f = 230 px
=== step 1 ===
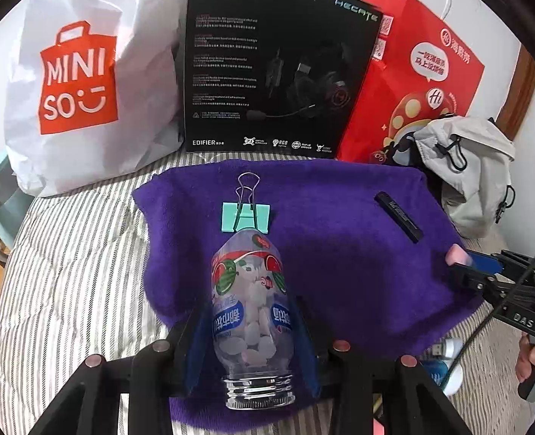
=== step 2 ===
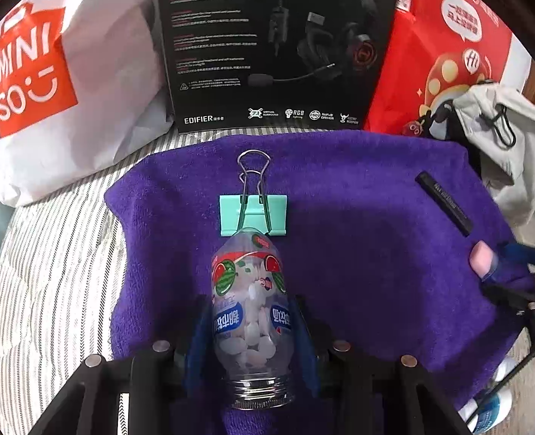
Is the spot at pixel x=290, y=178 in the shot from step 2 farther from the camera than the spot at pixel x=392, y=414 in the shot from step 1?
Yep
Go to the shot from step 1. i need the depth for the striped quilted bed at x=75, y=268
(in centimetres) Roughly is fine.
16
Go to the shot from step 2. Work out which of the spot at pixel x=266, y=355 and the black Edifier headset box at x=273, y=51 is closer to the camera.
spot at pixel x=266, y=355
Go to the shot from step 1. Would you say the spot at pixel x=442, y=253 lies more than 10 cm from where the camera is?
Yep
